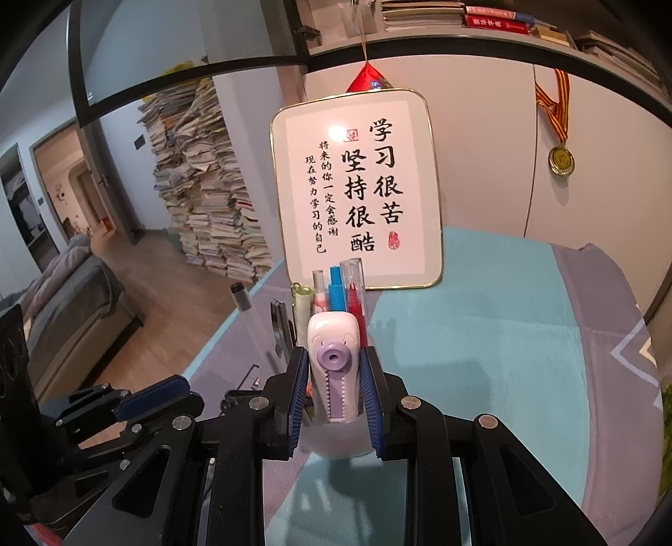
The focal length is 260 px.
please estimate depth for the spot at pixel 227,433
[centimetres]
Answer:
6.1 cm
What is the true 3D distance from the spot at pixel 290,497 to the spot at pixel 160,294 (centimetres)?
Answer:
163.6 cm
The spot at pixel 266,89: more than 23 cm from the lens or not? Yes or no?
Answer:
Yes
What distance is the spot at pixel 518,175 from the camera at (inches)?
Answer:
15.9 in
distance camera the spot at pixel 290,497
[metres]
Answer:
0.150 m
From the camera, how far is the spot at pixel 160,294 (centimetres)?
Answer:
138.5 cm
